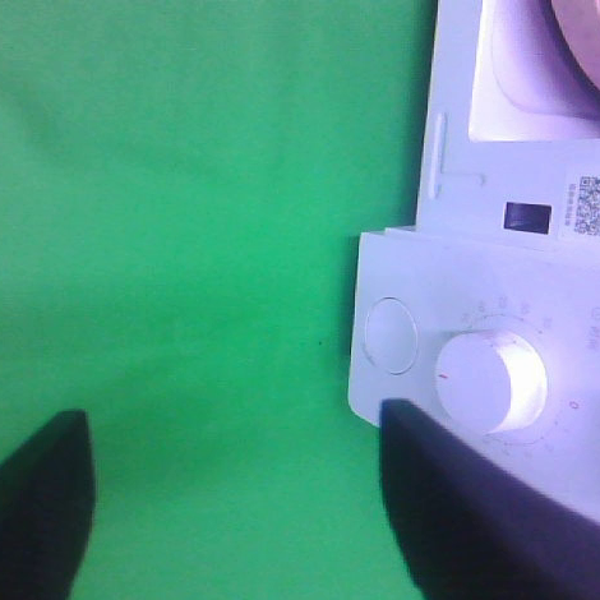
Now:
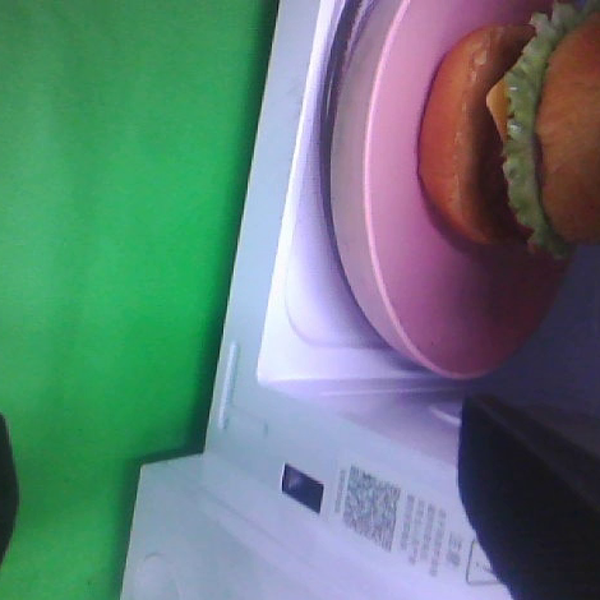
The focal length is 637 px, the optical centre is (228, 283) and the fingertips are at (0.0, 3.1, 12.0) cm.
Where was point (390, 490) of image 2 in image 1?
out of view
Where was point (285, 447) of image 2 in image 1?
[505, 187]
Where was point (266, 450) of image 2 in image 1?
[484, 196]
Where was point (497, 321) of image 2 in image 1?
out of view
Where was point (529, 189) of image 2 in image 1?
out of view
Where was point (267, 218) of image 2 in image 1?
out of view
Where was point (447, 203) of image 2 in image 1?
out of view
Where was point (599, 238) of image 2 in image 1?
out of view
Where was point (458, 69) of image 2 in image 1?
out of view
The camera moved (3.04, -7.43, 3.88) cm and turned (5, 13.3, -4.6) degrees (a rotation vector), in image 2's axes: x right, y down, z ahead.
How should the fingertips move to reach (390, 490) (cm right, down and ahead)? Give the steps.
Match in image 1: out of view, so can't triangulate
Depth by eye ≈ 19.4 cm
Right of the camera = (x − centre x) × depth ÷ focal length = (390 − 228) × 19.4 ÷ 637 = 4.9 cm
Down from the camera = (y − centre y) × depth ÷ focal length = (490 − 283) × 19.4 ÷ 637 = 6.3 cm
From the fingertips = (right, down, depth) − fingertips = (4.9, 6.3, 19.4) − (0.0, 3.1, 12.0) = (4.9, 3.2, 7.4) cm
Is that point where the fingertips would close? no
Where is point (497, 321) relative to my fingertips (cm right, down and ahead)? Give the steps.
Match in image 1: out of view, so can't triangulate
Depth by eye ≈ 32.9 cm
Right of the camera = (x − centre x) × depth ÷ focal length = (497 − 228) × 32.9 ÷ 637 = 13.9 cm
Down from the camera = (y − centre y) × depth ÷ focal length = (321 − 283) × 32.9 ÷ 637 = 2.0 cm
From the fingertips = (right, down, depth) − fingertips = (13.9, 2.0, 32.9) − (0.0, 3.1, 12.0) = (13.9, -1.1, 20.9) cm
Is that point where the fingertips would close? no
